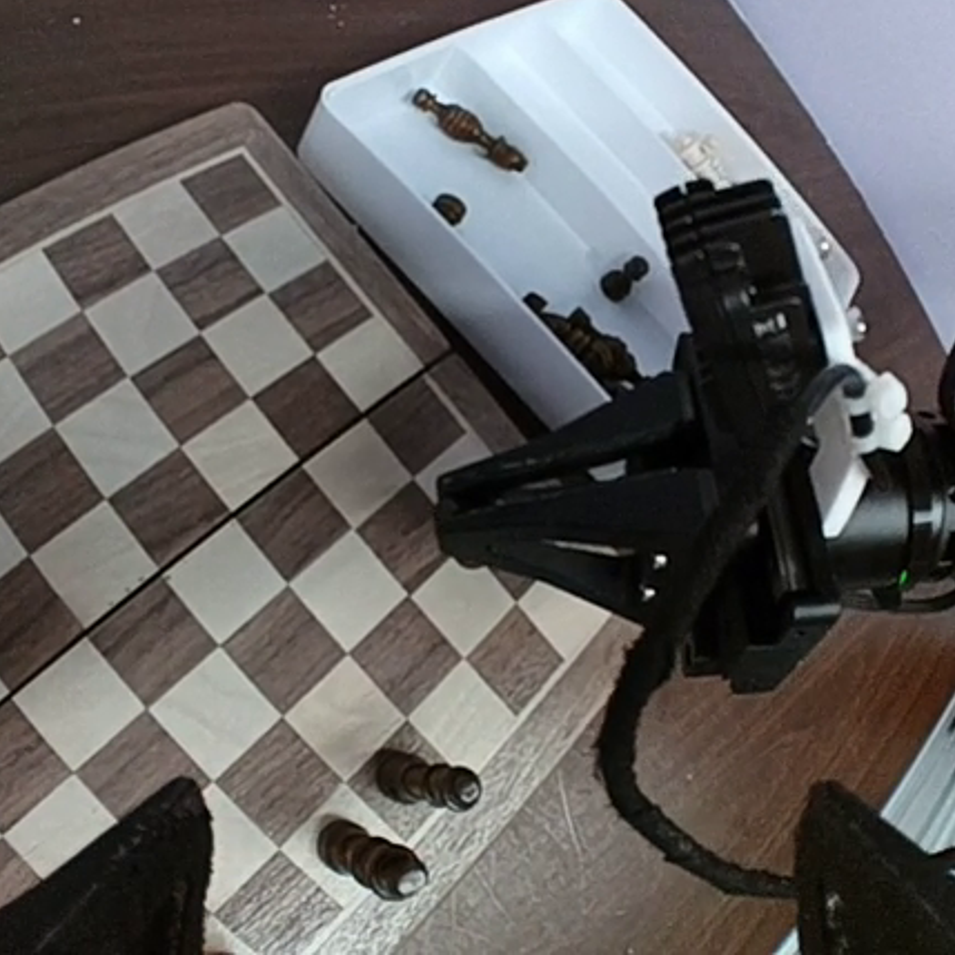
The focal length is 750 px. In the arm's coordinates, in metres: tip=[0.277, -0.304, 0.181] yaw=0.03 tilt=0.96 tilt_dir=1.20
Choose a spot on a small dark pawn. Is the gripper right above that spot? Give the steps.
Small dark pawn: pixel (619, 281)
Going straight down, the gripper lands at: (275, 785)
Offset right in the image ~ 0.151 m
Offset up in the image ~ 0.245 m
Image right, in the arm's axes = (cos(yaw), sin(yaw)) = (cos(0.03), sin(0.03)) = (1.000, 0.030)
Image up, in the arm's axes = (-sin(yaw), cos(yaw)) = (-0.030, 1.000)
Move = offset right * image right + offset up * image up = 0.151 * (1.000, 0.030) + 0.245 * (-0.030, 1.000) = (0.144, 0.250) m
Target = tip + move = (0.277, -0.304) + (0.144, 0.250) = (0.421, -0.054) m
Length of the move = sqrt(0.144**2 + 0.250**2) = 0.289 m
Lined up (within 0.02 m)? 0.289 >= 0.02, so no
